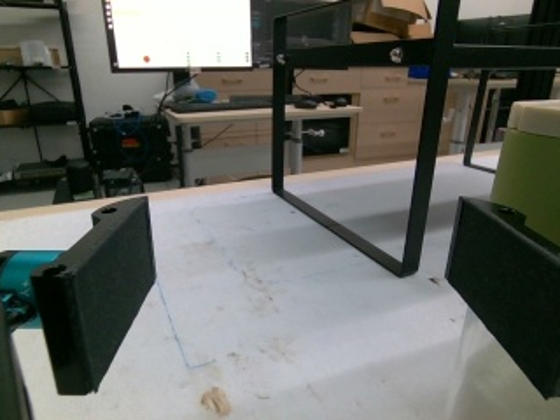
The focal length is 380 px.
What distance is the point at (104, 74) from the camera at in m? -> Its depth is about 2.85 metres.
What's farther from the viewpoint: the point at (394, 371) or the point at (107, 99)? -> The point at (107, 99) sits farther back.
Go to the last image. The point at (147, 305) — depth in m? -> 0.23 metres from the camera.
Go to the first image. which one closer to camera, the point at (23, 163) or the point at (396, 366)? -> The point at (396, 366) is the nearer one.
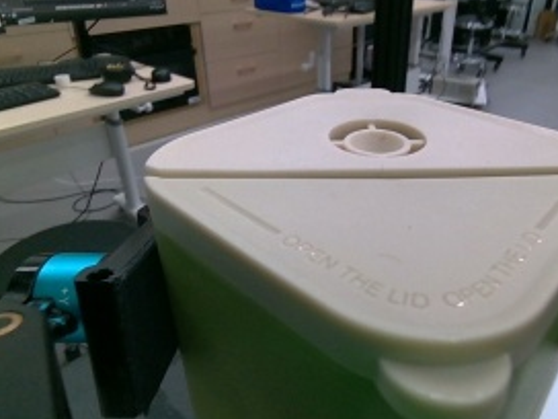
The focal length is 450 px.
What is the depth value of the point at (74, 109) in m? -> Its depth is about 1.22 metres.
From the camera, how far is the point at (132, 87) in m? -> It's about 1.38 metres away.
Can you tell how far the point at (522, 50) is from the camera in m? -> It's about 4.38 metres away.
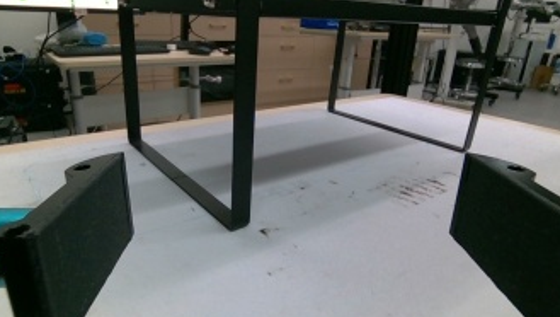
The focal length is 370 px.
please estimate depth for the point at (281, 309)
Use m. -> The camera is 0.19 metres from the point at (281, 309).
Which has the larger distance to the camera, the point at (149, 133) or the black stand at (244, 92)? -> The point at (149, 133) is farther.
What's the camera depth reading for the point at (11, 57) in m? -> It's about 2.26 metres away.
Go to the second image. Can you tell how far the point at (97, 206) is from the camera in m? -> Close to 2.13 metres.
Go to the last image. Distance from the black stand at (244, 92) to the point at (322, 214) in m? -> Looks like 0.11 metres.
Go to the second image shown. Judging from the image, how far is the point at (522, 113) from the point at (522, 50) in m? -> Roughly 1.99 metres in a straight line.
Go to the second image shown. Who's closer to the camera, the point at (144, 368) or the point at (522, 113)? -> Closer: the point at (144, 368)
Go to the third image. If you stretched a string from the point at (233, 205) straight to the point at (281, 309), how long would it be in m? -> Estimated: 0.08 metres.
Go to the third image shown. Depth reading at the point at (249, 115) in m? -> Looks like 0.22 metres.
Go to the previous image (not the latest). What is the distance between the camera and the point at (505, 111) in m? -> I'd estimate 2.93 metres.
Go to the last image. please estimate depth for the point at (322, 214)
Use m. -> Around 0.28 metres.
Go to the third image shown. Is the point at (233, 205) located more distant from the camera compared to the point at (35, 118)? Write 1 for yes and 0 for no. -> 0
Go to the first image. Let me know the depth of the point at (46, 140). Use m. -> It's about 2.85 metres away.
